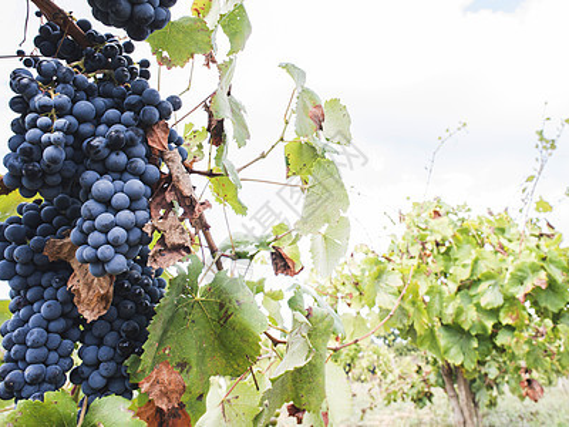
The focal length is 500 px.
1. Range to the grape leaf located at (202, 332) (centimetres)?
35.1 cm
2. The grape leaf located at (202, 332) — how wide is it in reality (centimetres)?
9.2 cm
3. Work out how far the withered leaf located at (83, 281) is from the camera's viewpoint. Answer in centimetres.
30.2 cm
